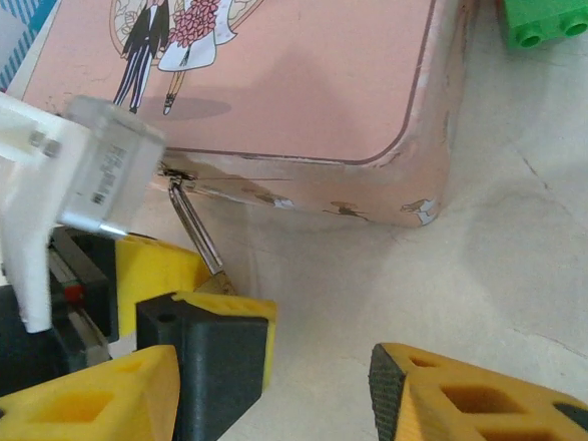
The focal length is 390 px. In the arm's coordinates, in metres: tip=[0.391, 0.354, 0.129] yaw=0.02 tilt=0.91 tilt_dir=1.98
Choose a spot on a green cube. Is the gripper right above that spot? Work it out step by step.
Green cube: at (544, 11)
Where the gripper would land: (379, 363)
Error right in the picture: about 0.092 m
Error up in the picture: about 0.137 m
Picture right, in the arm's axes = (cos(yaw), sin(yaw)) = (cos(0.02), sin(0.02)) = (1.000, 0.020)
Picture up, in the arm's axes = (-sin(yaw), cos(yaw)) = (-0.020, 1.000)
Move = error right * picture right + error up * picture up = 0.092 * (1.000, 0.020) + 0.137 * (-0.020, 1.000) = (0.089, 0.139) m
Target = tip + move = (0.391, 0.354) + (0.089, 0.139) = (0.480, 0.493) m
Distance to move = sqrt(0.089^2 + 0.139^2) = 0.165 m
Lined up (within 0.02 m)? 0.165 >= 0.02, so no
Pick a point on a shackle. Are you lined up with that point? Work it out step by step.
Shackle: at (193, 227)
Where the gripper would land: (379, 363)
Error right in the picture: about -0.087 m
Error up in the picture: about 0.073 m
Picture right, in the arm's axes = (cos(yaw), sin(yaw)) = (cos(0.02), sin(0.02)) = (1.000, 0.020)
Picture up, in the arm's axes = (-sin(yaw), cos(yaw)) = (-0.020, 1.000)
Move = error right * picture right + error up * picture up = -0.087 * (1.000, 0.020) + 0.073 * (-0.020, 1.000) = (-0.088, 0.071) m
Target = tip + move = (0.391, 0.354) + (-0.088, 0.071) = (0.303, 0.425) m
Distance to move = sqrt((-0.088)^2 + 0.071^2) = 0.113 m
Lined up (within 0.02 m)? 0.113 >= 0.02, so no
